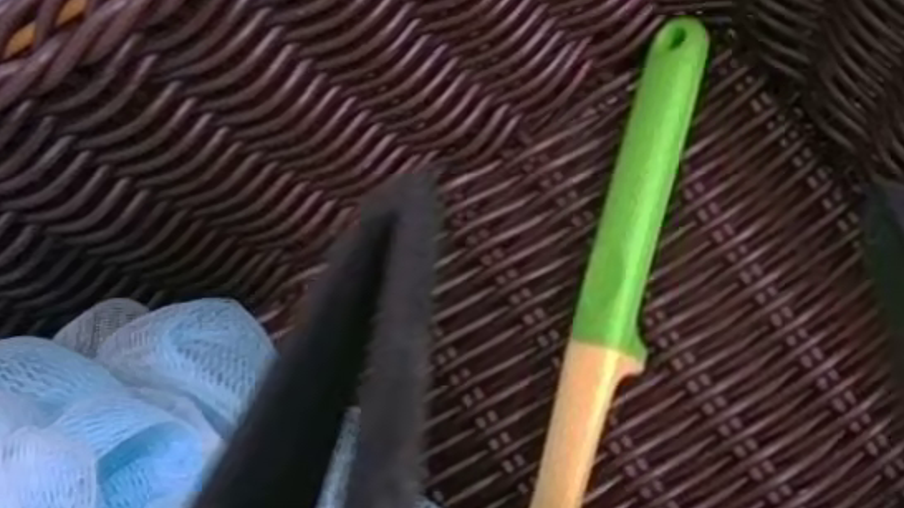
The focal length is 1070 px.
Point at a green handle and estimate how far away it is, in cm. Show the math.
Pixel: (664, 101)
Edges: (608, 346), (675, 18)
Apparent size = √((675 − 608)² + (346 − 18)²) = 335 px
True size ≈ 7.6 cm
Distance = focal length × true size / apparent size = 1070 × 7.6 / 335 = 24.3 cm
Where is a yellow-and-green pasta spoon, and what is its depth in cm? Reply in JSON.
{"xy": [606, 353], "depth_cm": 22.9}
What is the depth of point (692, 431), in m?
0.238
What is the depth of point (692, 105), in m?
0.243
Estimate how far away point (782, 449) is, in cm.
23.4
